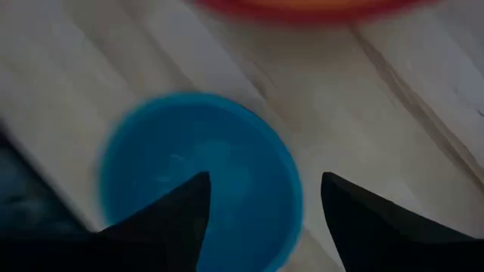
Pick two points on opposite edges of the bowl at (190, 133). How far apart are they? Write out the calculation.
Real span ≈ 15.1 cm
Edge pixels: (114, 132), (299, 230)
Span in pixels = √((299 - 114)² + (230 - 132)²) = 209 px
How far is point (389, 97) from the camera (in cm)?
20.2
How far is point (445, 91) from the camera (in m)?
0.193
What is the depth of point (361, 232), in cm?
7.6
